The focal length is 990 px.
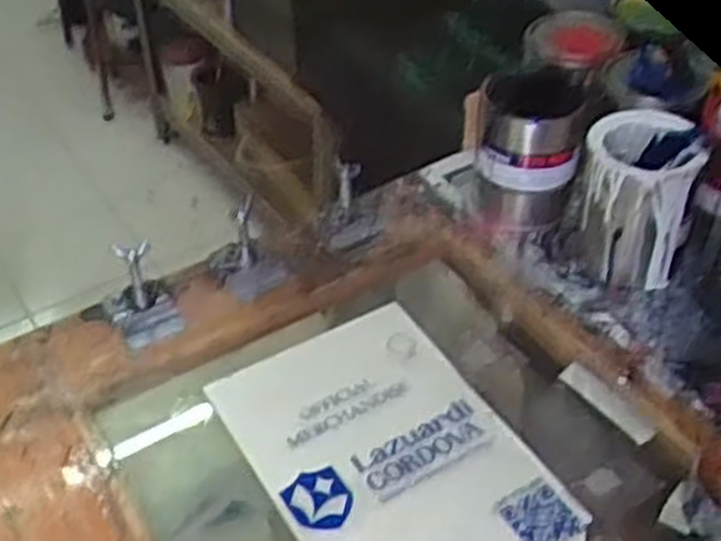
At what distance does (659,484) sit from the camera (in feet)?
2.66

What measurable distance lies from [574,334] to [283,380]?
27.8cm

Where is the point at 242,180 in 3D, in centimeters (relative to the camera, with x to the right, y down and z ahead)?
(-24.1, -18.4, 200.6)

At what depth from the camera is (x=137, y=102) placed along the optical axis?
7.921ft

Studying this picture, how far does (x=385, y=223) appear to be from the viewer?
41.26 inches

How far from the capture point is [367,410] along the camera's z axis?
2.857ft

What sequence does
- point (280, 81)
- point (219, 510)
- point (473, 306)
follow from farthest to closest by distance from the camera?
point (280, 81)
point (219, 510)
point (473, 306)

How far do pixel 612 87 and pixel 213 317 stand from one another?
463mm

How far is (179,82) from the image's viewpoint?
218.2 centimetres

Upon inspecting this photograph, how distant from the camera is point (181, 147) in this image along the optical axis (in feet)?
7.79

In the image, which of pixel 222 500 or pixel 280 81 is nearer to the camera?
pixel 222 500

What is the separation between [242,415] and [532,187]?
378mm

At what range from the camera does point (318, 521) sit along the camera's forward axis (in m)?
0.79

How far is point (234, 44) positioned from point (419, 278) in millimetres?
1049

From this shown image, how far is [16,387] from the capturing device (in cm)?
88.3

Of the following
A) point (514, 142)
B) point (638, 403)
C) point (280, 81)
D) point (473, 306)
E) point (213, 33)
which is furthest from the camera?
point (213, 33)

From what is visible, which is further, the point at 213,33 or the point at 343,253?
the point at 213,33

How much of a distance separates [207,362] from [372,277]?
0.627ft

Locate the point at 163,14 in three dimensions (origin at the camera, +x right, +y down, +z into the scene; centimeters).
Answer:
(-39.9, -51.9, 199.2)

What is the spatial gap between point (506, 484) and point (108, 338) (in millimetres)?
378

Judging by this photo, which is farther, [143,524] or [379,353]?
[379,353]

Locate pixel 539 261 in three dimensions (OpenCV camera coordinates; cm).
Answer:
(18.2, -1.0, 101.4)

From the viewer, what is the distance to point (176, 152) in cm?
236.2
